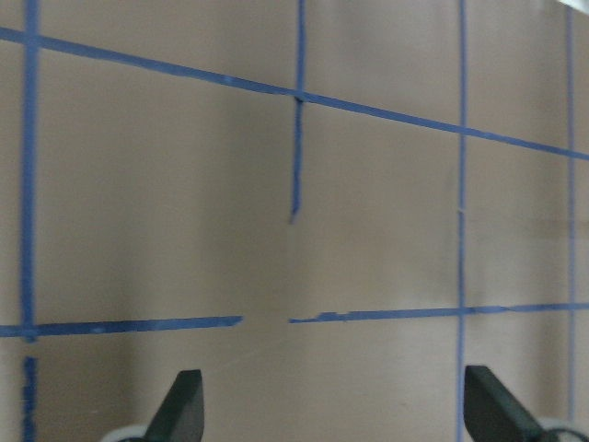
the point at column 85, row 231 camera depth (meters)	0.37
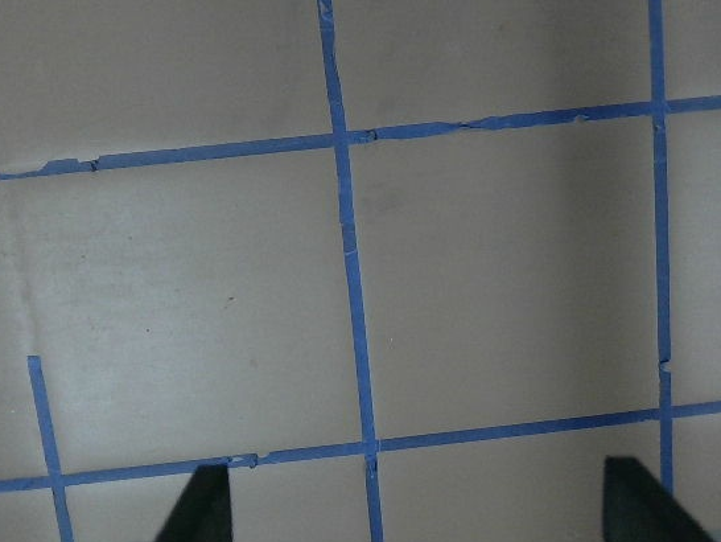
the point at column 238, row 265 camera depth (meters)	0.46
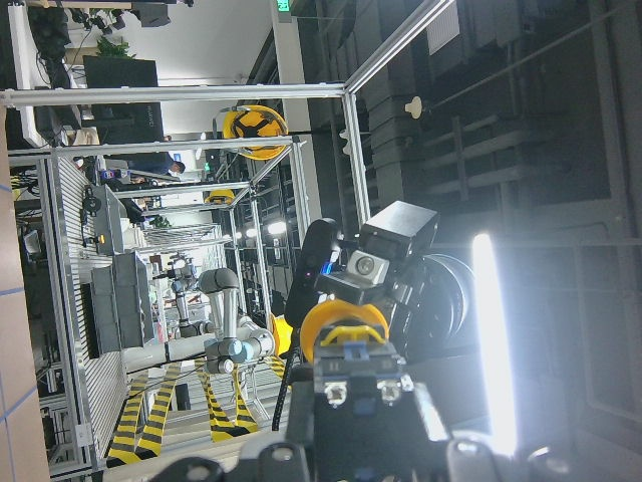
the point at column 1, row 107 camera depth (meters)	1.10
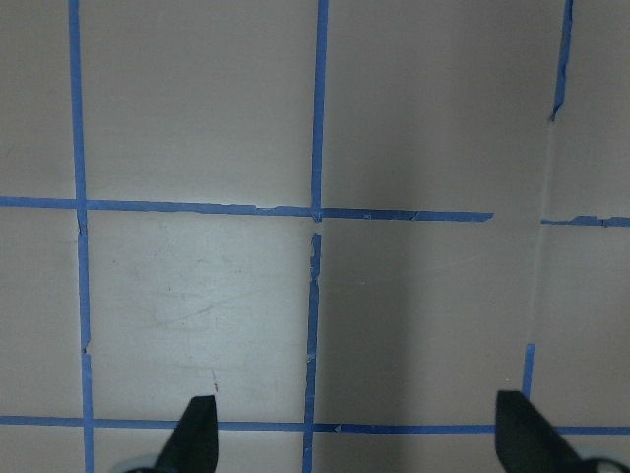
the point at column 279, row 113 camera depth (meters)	0.46
